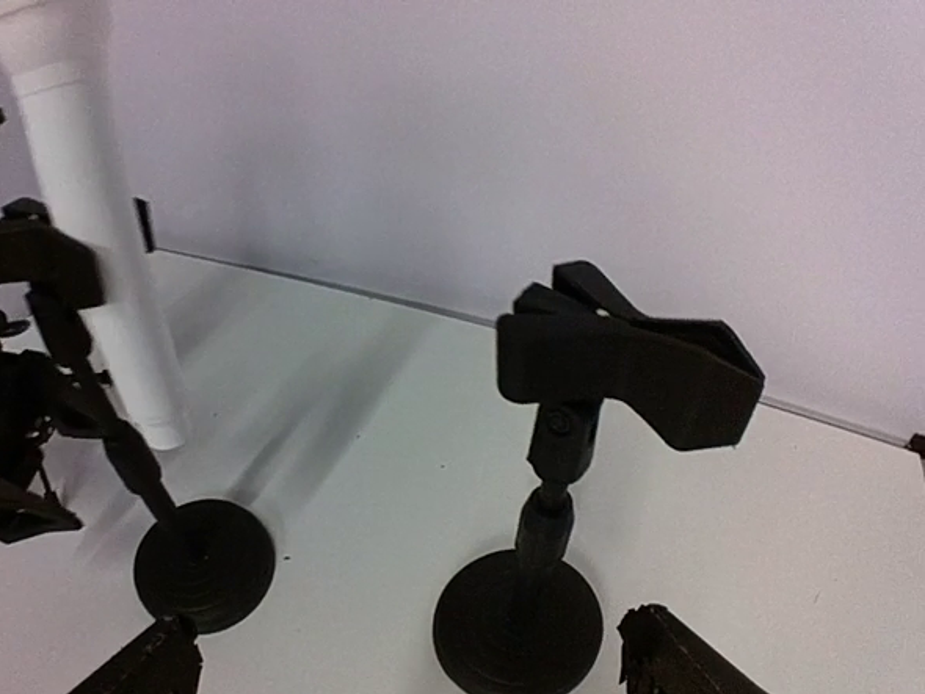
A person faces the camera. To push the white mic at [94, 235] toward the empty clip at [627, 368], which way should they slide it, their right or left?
left
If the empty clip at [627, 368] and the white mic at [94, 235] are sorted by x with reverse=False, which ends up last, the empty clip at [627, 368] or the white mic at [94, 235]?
the empty clip
